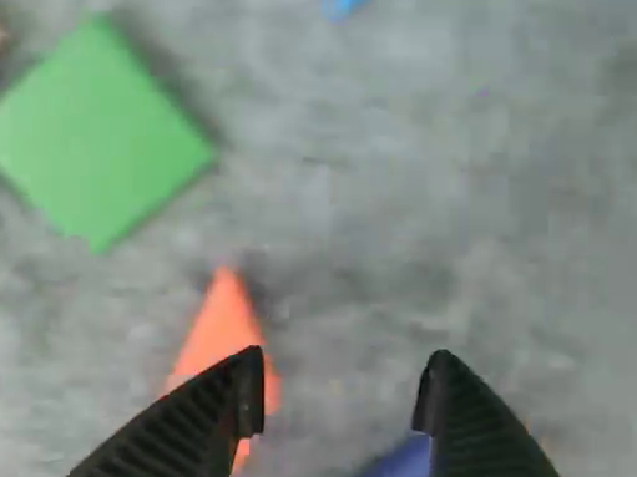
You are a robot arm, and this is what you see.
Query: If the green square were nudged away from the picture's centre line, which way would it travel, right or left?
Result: Left
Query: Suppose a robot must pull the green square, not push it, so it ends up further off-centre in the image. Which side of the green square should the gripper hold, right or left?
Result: Left
